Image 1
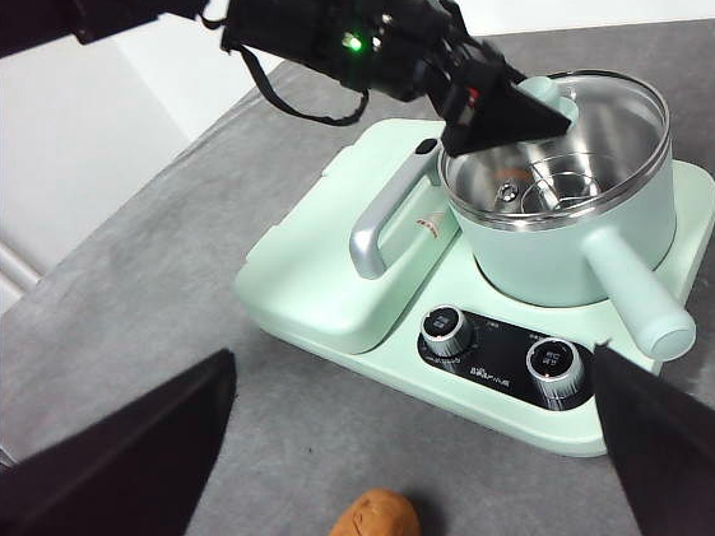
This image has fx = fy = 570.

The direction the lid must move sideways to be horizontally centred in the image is left.
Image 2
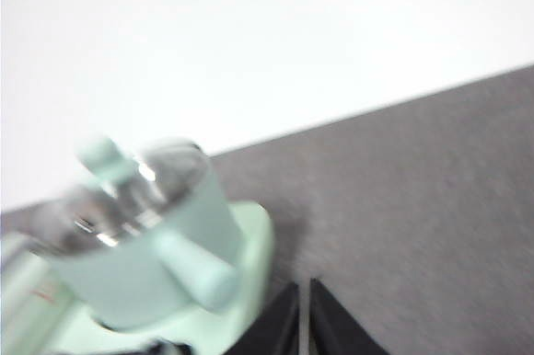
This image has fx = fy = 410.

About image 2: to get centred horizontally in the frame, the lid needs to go right.
